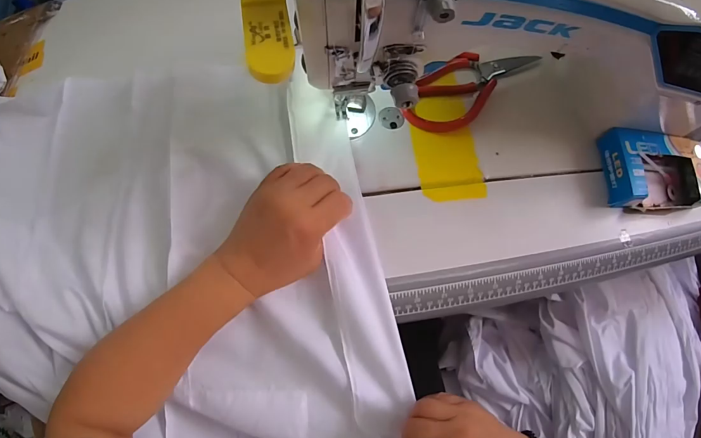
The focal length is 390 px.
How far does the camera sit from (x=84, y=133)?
1.130 ft

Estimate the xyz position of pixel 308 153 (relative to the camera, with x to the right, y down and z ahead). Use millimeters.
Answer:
(-38, -60, 352)

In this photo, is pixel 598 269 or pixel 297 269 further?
pixel 598 269

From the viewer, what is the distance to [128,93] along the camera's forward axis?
0.355m

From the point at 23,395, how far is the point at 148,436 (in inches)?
6.02

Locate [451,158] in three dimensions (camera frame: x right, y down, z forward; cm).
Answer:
(9.7, -5.9, 36.5)

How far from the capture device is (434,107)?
0.373 metres

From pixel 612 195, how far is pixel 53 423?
1.875ft

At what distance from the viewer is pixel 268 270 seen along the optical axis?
0.944 feet

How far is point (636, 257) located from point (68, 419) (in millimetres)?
576

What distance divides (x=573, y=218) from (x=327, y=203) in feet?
0.835

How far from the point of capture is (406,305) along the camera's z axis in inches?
13.38

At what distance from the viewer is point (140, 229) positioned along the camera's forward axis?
0.330 meters

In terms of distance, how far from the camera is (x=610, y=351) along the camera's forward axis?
0.463 meters

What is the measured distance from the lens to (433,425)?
255 millimetres

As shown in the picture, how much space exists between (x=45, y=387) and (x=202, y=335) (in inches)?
8.19

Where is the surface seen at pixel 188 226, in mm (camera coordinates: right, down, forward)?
(-147, 6, 333)

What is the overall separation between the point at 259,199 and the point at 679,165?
0.503 m

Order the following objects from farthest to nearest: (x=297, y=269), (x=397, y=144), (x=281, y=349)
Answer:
(x=397, y=144) > (x=281, y=349) > (x=297, y=269)

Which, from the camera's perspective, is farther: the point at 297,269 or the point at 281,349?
the point at 281,349

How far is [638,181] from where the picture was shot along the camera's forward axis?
318 millimetres

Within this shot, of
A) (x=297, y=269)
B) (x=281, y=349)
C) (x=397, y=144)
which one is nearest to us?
(x=297, y=269)
